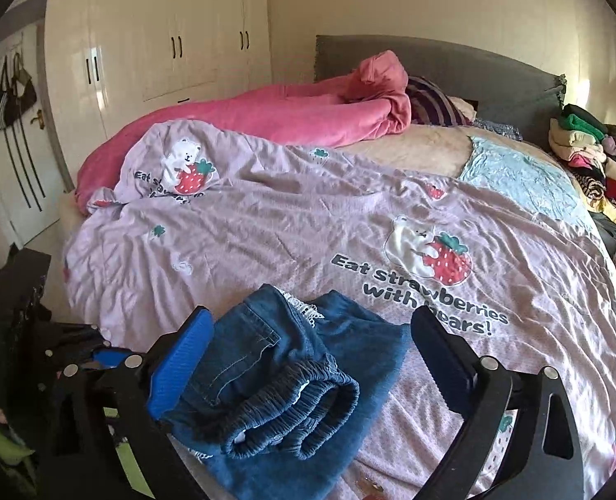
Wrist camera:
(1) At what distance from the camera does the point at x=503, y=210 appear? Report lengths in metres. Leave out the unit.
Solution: 0.45
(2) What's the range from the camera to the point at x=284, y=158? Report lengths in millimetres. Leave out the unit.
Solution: 590
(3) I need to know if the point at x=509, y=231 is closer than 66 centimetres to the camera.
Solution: Yes
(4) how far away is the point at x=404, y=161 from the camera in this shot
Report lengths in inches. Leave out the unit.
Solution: 28
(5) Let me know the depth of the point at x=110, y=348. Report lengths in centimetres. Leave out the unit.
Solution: 16
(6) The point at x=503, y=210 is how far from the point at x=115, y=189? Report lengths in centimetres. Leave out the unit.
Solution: 87
